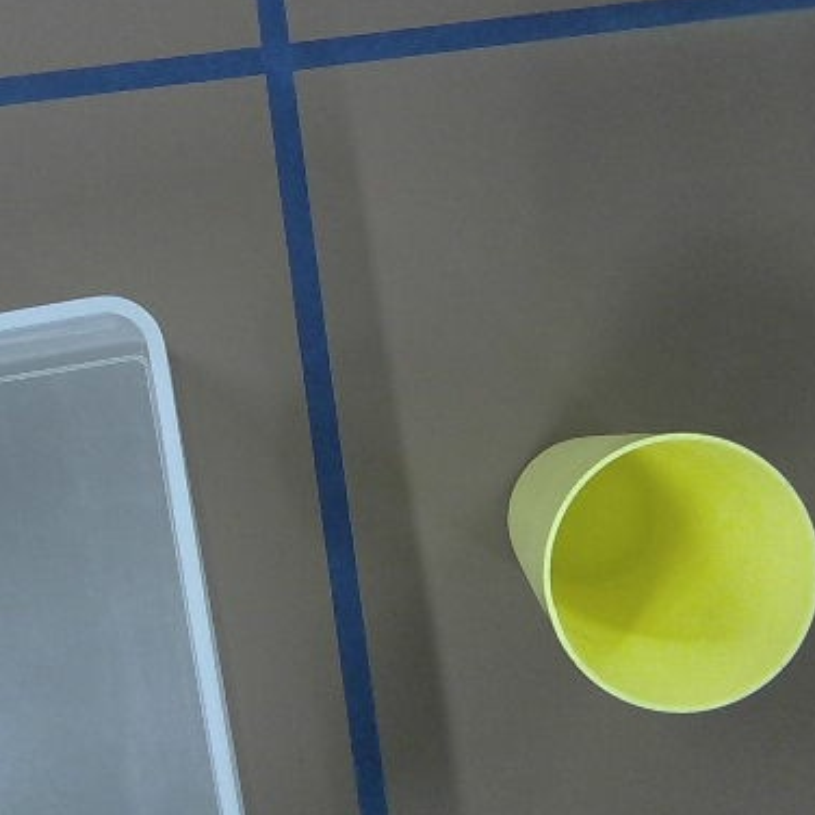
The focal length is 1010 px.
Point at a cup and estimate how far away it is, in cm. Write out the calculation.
Position in the image: (675, 571)
Edges: (665, 434), (665, 712)
Size in the image = 712 - 434 = 278 px
Real size ≈ 8.9 cm
Depth = focal length * real size / size in the image = 1010 * 8.9 / 278 = 32.3 cm
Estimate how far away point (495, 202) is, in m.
0.367
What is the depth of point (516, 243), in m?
0.367
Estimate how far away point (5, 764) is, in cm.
36.0
